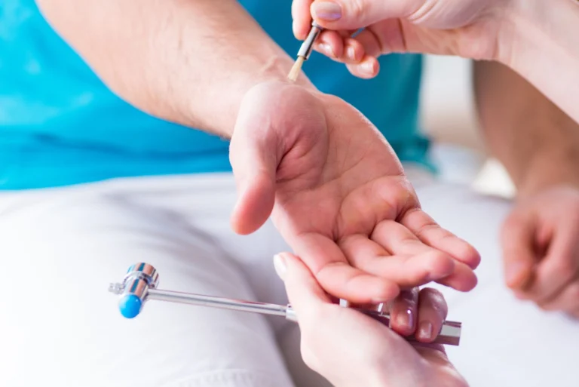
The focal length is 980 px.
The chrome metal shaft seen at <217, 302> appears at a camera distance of 60.1 centimeters.
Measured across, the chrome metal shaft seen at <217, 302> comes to 0.6 centimeters.
